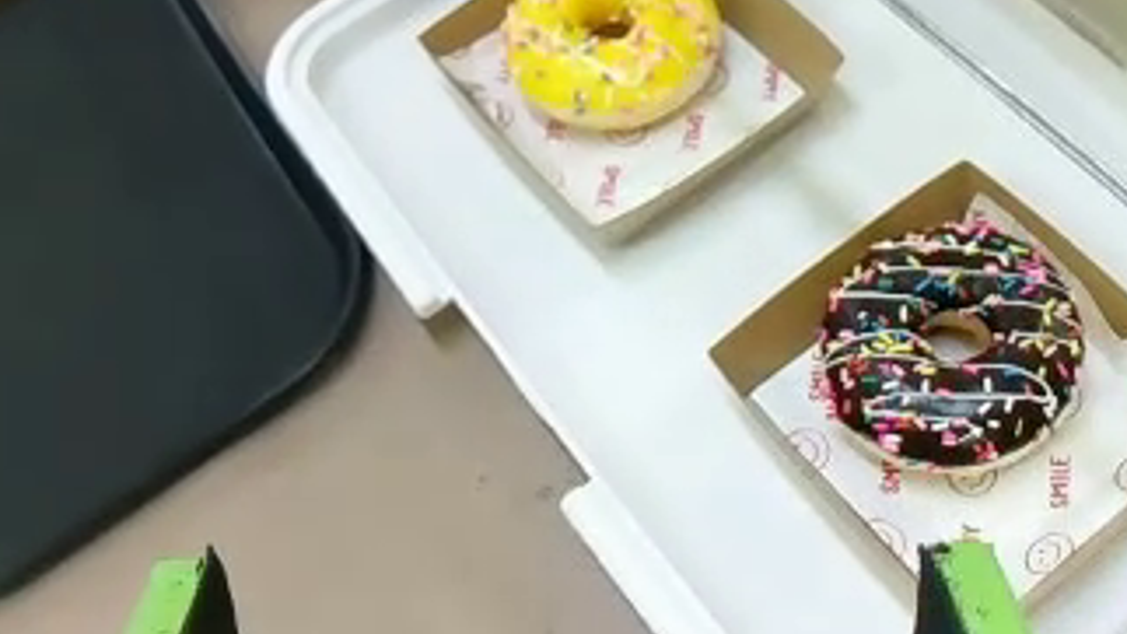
which direction does the black tray located at column 75, row 257 need to be dragged to reach the donut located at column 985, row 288, right or left? -> right
Relative to the white tray located at column 782, row 614, which way is the black tray located at column 75, row 257 in the photo: right or left? -> left
Estimate the width of the donut: is it below 6.7 cm? -> no
quick one: in the image, would the black tray located at column 75, row 257 go down or up to get to the white tray located at column 782, row 614? -> down
Which vertical direction in the frame gets the white tray located at column 782, row 614 over to the donut? -> up
